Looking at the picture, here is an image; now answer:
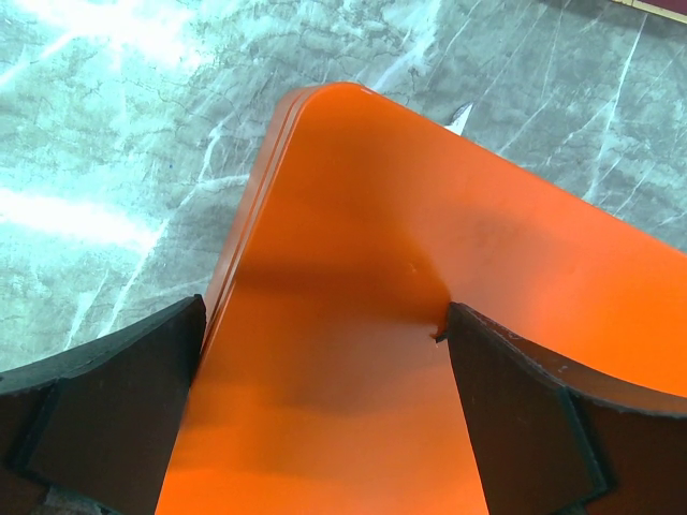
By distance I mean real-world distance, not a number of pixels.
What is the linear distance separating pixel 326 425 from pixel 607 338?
0.123 m

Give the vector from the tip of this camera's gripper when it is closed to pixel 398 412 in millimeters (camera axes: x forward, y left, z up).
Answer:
(11, -28, -40)

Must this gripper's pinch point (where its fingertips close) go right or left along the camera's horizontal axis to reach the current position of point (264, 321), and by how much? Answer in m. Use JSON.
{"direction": "left", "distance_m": 0.018}

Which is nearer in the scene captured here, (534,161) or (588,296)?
(588,296)

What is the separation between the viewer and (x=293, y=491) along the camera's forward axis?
0.159 metres

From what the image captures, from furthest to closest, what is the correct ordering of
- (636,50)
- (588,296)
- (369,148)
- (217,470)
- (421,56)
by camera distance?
(636,50)
(421,56)
(588,296)
(217,470)
(369,148)

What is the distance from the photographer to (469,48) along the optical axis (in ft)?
0.623

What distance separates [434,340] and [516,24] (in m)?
0.150

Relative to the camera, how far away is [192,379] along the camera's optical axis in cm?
13.7

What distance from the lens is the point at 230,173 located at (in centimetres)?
18.6

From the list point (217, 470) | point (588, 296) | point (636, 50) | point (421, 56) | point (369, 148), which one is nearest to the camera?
point (369, 148)

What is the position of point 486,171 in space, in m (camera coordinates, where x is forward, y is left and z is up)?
(0.136, -0.047, 0.029)

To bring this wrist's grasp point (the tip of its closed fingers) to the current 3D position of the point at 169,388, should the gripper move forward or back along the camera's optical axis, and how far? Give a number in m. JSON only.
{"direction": "back", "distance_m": 0.029}

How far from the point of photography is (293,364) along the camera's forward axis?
14.0 centimetres

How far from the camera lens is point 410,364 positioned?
15.4 centimetres

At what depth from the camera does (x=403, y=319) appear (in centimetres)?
14.6

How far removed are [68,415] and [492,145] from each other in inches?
7.96

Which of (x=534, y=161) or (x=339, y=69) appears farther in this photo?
(x=534, y=161)

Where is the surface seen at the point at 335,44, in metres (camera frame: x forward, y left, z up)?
(0.177, 0.003, 0.091)

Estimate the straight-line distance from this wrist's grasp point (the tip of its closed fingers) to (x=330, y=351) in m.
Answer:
0.015

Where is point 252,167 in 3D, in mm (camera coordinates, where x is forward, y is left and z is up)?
(177, 38, 39)

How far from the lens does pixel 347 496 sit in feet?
0.551

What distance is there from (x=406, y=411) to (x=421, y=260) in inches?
2.43

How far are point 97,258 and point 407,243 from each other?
13.9 centimetres

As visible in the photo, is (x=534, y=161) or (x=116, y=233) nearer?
(x=116, y=233)

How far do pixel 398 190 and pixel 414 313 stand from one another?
44 mm

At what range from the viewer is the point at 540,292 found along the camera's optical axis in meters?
0.158
